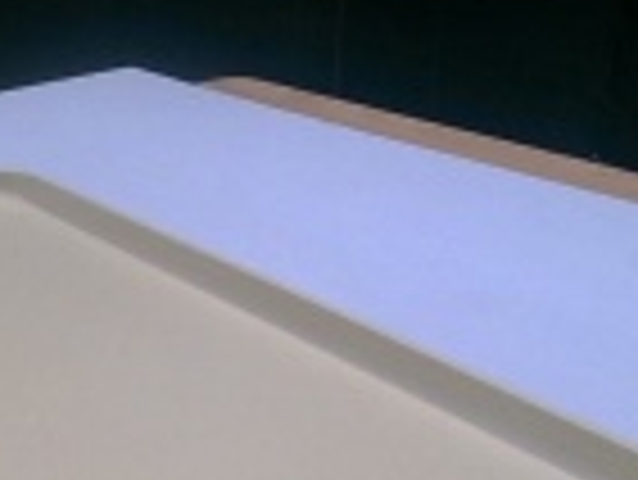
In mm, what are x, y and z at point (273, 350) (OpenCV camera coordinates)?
(-16, 37, 325)

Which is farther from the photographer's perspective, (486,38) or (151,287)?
(486,38)

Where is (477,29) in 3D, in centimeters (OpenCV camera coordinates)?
(23.5, -32.3, 162.7)

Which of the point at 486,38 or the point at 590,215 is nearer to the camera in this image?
the point at 590,215

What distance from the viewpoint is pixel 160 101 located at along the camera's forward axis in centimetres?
63.7

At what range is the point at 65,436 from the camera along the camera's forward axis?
0.27 metres

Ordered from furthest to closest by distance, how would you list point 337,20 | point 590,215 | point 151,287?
1. point 337,20
2. point 590,215
3. point 151,287

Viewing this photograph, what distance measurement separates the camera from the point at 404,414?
293mm

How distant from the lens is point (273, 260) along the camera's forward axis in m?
0.41

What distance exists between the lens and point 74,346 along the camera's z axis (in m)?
0.32

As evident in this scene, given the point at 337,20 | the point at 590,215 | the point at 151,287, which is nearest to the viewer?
the point at 151,287

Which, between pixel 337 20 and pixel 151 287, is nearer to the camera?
pixel 151 287

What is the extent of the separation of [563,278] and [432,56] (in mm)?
1287

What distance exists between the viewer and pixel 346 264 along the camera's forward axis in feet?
1.32

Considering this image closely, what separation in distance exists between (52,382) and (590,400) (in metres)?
0.17

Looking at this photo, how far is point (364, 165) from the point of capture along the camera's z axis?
20.52 inches

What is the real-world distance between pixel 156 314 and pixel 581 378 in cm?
14.2

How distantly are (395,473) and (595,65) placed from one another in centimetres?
146.6

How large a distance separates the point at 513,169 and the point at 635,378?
9.98 inches

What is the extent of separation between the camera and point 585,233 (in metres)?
0.44

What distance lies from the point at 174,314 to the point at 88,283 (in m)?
0.04

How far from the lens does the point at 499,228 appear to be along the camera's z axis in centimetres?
44.5

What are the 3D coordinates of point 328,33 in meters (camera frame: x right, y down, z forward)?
(0.006, -0.317, 1.586)
